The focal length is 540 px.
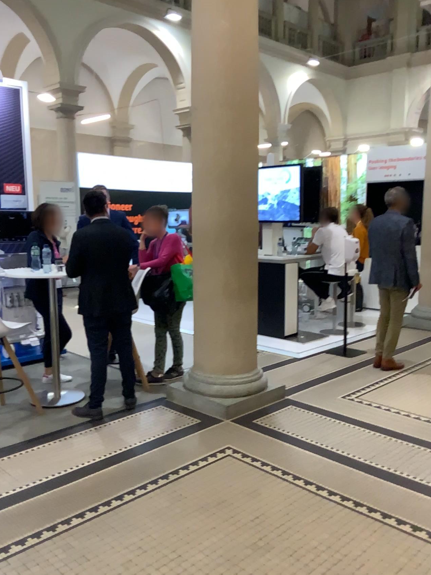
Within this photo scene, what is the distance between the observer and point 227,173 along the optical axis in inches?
158

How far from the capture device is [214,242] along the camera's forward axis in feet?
13.5

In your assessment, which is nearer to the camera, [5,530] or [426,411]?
[5,530]

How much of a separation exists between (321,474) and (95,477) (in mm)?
1332

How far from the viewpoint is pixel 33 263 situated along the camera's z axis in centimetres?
458

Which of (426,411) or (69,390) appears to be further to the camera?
(69,390)

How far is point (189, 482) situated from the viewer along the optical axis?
10.1 ft

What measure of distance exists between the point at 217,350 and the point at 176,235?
121 cm

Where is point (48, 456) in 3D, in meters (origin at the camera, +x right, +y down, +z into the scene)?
(-1.06, 1.08, 3.42)

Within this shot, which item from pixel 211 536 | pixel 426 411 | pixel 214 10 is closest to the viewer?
pixel 211 536

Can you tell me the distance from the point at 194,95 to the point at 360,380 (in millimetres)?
2848

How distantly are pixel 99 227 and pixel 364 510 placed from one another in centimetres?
256

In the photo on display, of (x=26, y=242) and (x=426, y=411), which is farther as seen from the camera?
(x=26, y=242)

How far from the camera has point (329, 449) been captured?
3502 mm

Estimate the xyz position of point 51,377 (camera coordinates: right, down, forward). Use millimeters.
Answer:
(-1475, 813, 4842)

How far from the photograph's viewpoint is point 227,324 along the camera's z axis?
419cm

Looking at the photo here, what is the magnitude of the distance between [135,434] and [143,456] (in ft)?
1.23

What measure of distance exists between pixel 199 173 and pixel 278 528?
256cm

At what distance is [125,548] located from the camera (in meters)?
2.47

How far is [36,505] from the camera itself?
284 centimetres

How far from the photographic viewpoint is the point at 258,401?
4.36 meters

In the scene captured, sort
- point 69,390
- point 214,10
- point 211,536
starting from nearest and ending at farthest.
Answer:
point 211,536 → point 214,10 → point 69,390

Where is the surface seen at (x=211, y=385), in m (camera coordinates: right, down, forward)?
(-0.03, 0.79, 4.33)
